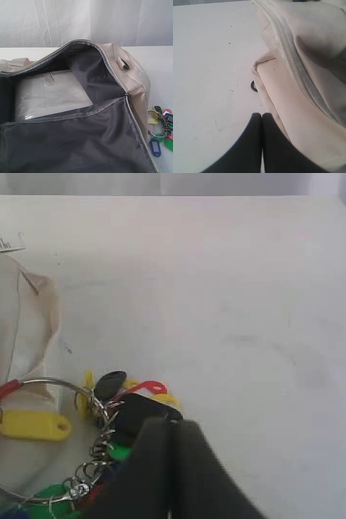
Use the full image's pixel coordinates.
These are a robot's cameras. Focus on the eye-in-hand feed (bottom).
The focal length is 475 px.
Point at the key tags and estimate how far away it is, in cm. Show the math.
Position in the image: (32, 424)
Endpoints: (31, 440), (33, 411)
Size in pixels = sqrt((33 - 31)^2 + (440 - 411)^2) = 29 px
Real size: about 1.9 cm
Distance from the camera = focal length * real size / size in pixels = 475 * 1.9 / 29 = 31.1 cm
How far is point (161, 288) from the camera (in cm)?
50.8
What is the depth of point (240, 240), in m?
0.61
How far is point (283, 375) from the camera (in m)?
0.40
